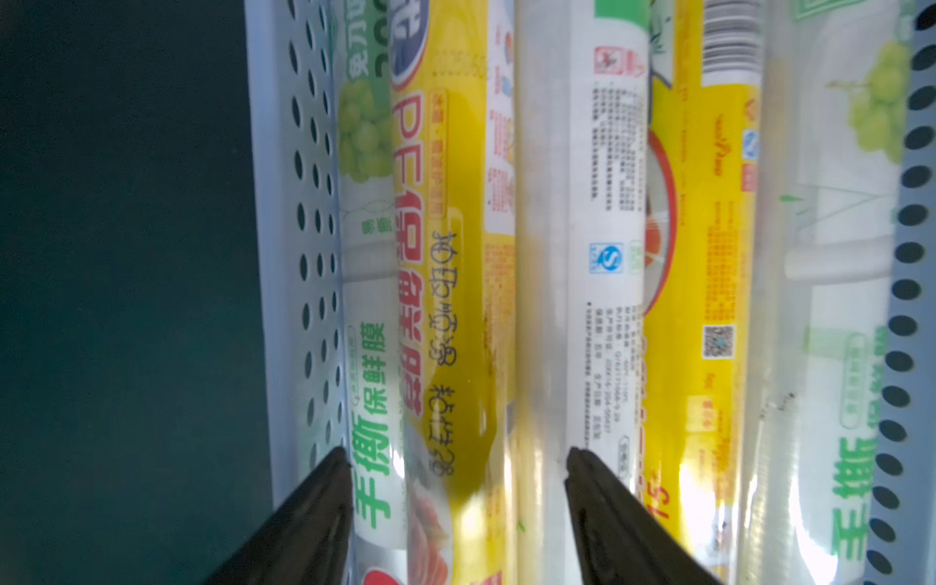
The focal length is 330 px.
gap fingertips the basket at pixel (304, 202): 9.2 cm
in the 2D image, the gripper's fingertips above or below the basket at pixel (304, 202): below
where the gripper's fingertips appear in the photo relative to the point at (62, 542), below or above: above
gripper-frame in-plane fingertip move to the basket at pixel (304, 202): left by 5.2 cm / up by 6.2 cm
